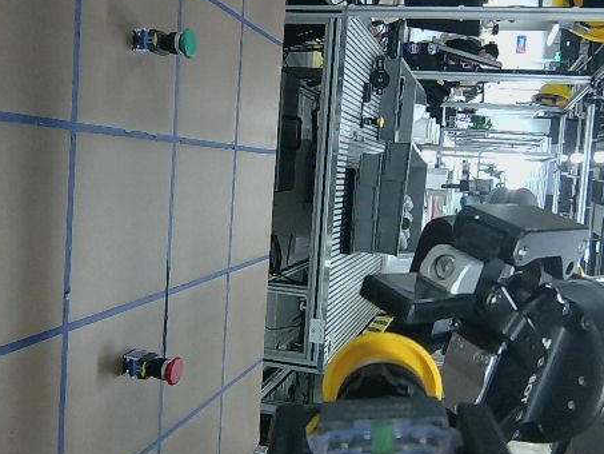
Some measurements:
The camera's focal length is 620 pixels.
is the surface at 427,393 nearer to camera compared to the surface at 31,208
yes
Give me the range from the camera to the surface at 391,367. (Unit: centimetres)
18.5cm
The surface at 27,403 — depth? (Unit: centimetres)
70.8cm
I'd like the distance from the camera to the surface at 243,293. (Unit: centimetres)
131.0cm
distance from camera to the surface at 471,411? (Unit: centimetres)
14.8cm
